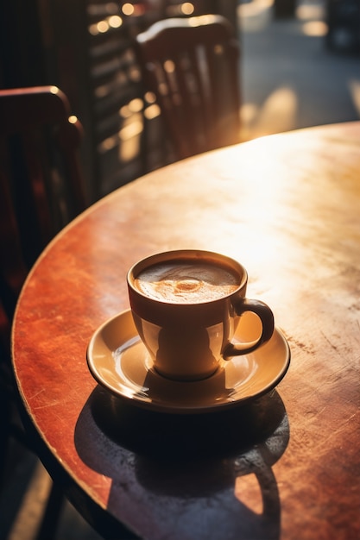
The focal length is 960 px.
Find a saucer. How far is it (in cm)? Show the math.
Location: (181, 396)
Edge pixels: (88, 365), (281, 377)
Span in the image = sqrt((281 - 88)^2 + (377 - 365)^2) = 193 px
Real span ≈ 13.6 cm
Depth = focal length * real span / span in the image = 960 * 13.6 / 193 = 67.6 cm
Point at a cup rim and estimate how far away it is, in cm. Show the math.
Location: (180, 257)
Edge pixels: (128, 271), (246, 270)
Span in the image = sqrt((246 - 128)^2 + (271 - 270)^2) = 118 px
Real span ≈ 8.8 cm
Depth = focal length * real span / span in the image = 960 * 8.8 / 118 = 71.6 cm
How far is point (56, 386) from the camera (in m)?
0.686
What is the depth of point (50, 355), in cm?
72.4
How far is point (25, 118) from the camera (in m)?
1.085
